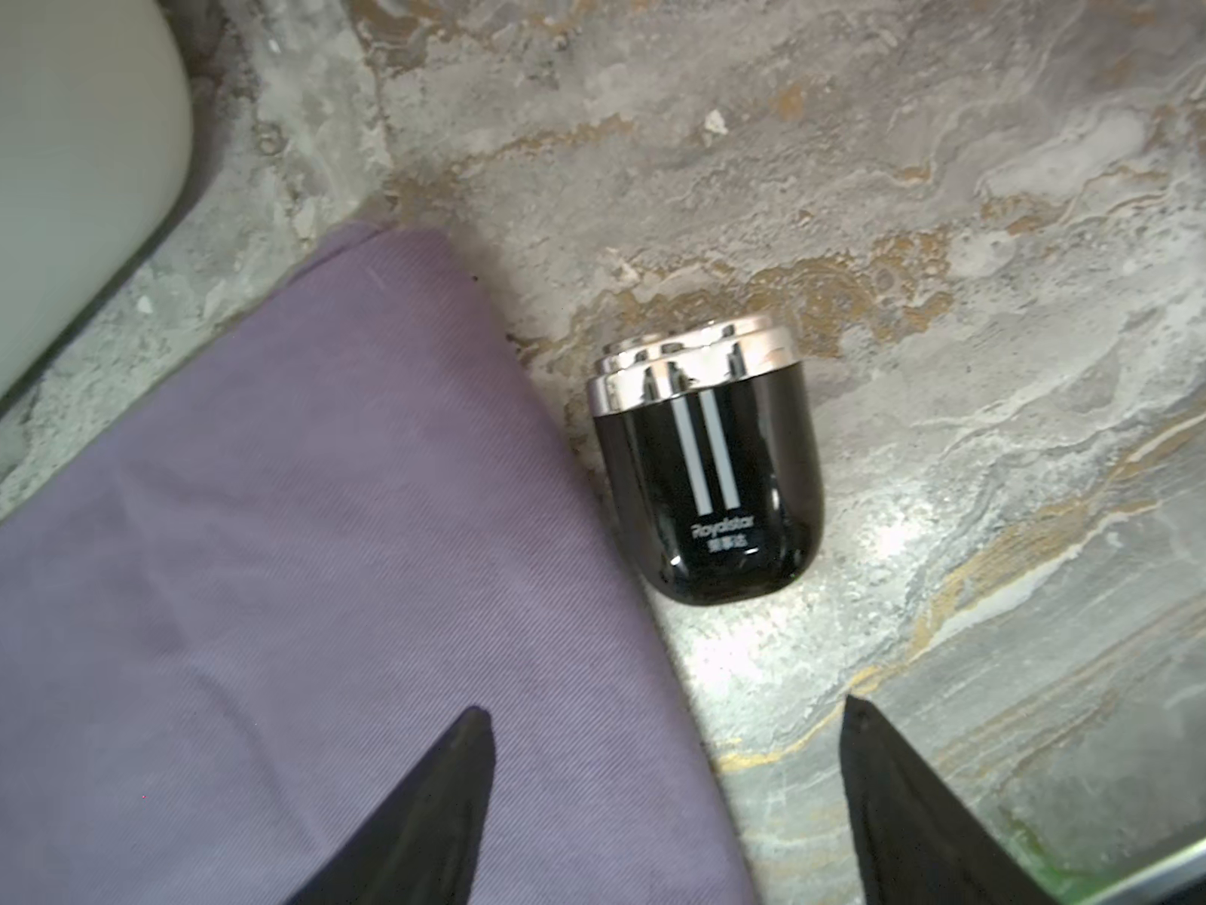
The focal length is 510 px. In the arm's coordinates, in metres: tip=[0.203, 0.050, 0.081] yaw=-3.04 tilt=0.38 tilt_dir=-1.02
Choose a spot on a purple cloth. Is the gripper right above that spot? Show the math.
Purple cloth: at (317, 560)
Where the gripper would land: (692, 582)
Offset right in the image ≈ -0.114 m
Offset up in the image ≈ 0.008 m
Image right, in the arm's axes = (cos(yaw), sin(yaw)) = (cos(-3.04), sin(-3.04)) = (-0.995, -0.101)
Image up, in the arm's axes = (-sin(yaw), cos(yaw)) = (0.101, -0.995)
Move = offset right × image right + offset up × image up = -0.114 × (-0.995, -0.101) + 0.008 × (0.101, -0.995) = (0.114, 0.004) m
Goal = tip + move = (0.203, 0.050) + (0.114, 0.004) = (0.317, 0.054) m
Length of the move = √(0.114² + 0.004²) = 0.114 m
Lined up (within 0.02 m)? 0.114 ≥ 0.02, so no
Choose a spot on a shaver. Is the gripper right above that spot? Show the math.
Shaver: at (699, 397)
Where the gripper would land: (692, 582)
Offset right in the image ≈ 0.005 m
Offset up in the image ≈ 0.057 m
Image right, in the arm's axes = (cos(yaw), sin(yaw)) = (cos(-3.04), sin(-3.04)) = (-0.995, -0.101)
Image up, in the arm's axes = (-sin(yaw), cos(yaw)) = (0.101, -0.995)
Move = offset right × image right + offset up × image up = 0.005 × (-0.995, -0.101) + 0.057 × (0.101, -0.995) = (0.001, -0.057) m
Goal = tip + move = (0.203, 0.050) + (0.001, -0.057) = (0.204, -0.007) m
Length of the move = √(0.001² + (-0.057)²) = 0.057 m
Lined up (within 0.02 m)? 0.057 ≥ 0.02, so no
